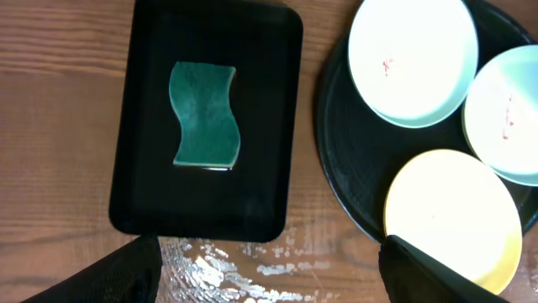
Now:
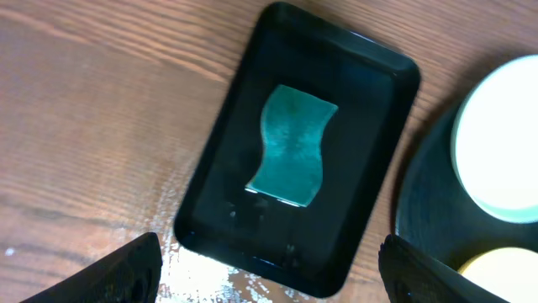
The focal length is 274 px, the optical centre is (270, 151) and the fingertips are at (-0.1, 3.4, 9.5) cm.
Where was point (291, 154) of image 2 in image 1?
[204, 122]
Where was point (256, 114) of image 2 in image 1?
[166, 95]
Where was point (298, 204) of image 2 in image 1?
[223, 165]
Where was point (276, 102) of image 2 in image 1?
[176, 78]
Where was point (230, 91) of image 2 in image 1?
[126, 81]
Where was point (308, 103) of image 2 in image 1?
[206, 71]
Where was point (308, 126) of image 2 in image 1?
[213, 92]
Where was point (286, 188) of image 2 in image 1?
[209, 155]
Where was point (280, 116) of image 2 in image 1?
[183, 90]
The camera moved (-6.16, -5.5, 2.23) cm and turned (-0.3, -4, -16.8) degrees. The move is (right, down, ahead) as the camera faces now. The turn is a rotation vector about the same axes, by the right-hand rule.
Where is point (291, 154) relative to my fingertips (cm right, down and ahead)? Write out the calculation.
In image 1: (204, 122)
Lens distortion: small
Corrected for the turn = (204, 122) rotated by (0.3, 4, 16.8) degrees = (235, 106)
Disparity in x = 235 - 291 = -56 px
Pixels from centre = 235 - 270 = -35 px
Depth = (focal length * move right - pixels from centre * move ahead) / disparity = (274 * (-6.16) - (-35) * 2.23) / (-56) = (-1687.84 - (-78.05)) / (-56) = -1609.79 / (-56) = 28.7 cm
Right of the camera = (x - centre x) * depth / focal length = (291 - 270) * 28.7 / 274 = 2.2 cm
Down from the camera = (y - centre y) * depth / focal length = (154 - 151) * 28.7 / 274 = 0.3 cm
From the fingertips = (right, down, depth) - fingertips = (2.2, 0.3, 28.7) - (-0.1, 3.4, 9.5) = (2.3, -3.1, 19.2) cm
Between the fingers? no
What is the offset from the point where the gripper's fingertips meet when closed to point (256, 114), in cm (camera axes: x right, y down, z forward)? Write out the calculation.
In image 1: (166, 95)
Lens distortion: small
Corrected for the turn = (166, 95) rotated by (0.3, 4, 16.8) degrees = (207, 70)
Disparity in x = 207 - 256 = -49 px
Pixels from centre = 207 - 270 = -63 px
Depth = (focal length * move right - pixels from centre * move ahead) / disparity = (274 * (-6.16) - (-63) * 2.23) / (-49) = (-1687.84 - (-140.49)) / (-49) = -1547.35 / (-49) = 31.6 cm
Right of the camera = (x - centre x) * depth / focal length = (256 - 270) * 31.6 / 274 = -1.6 cm
Down from the camera = (y - centre y) * depth / focal length = (114 - 151) * 31.6 / 274 = -4.3 cm
From the fingertips = (right, down, depth) - fingertips = (-1.6, -4.3, 31.6) - (-0.1, 3.4, 9.5) = (-1.5, -7.7, 22.1) cm
Between the fingers? no
